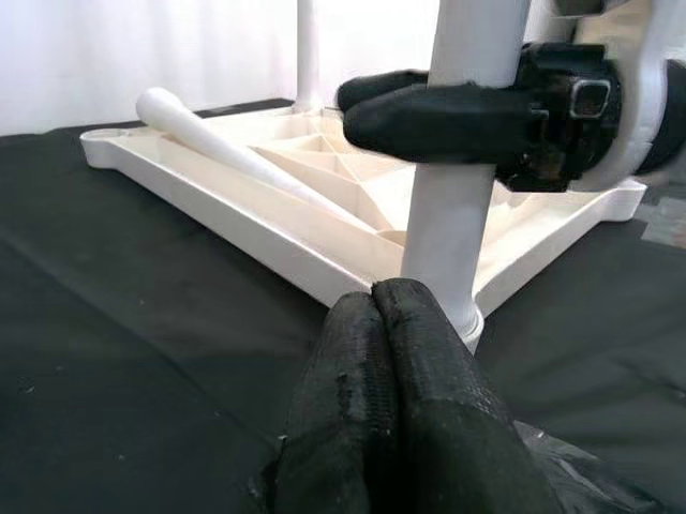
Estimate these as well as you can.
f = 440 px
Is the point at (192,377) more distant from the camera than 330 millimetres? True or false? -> false
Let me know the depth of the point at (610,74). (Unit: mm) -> about 155 millimetres
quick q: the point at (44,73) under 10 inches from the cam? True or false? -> false
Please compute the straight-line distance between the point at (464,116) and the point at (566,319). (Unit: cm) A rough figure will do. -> about 22 centimetres
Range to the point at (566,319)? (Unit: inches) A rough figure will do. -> about 12 inches
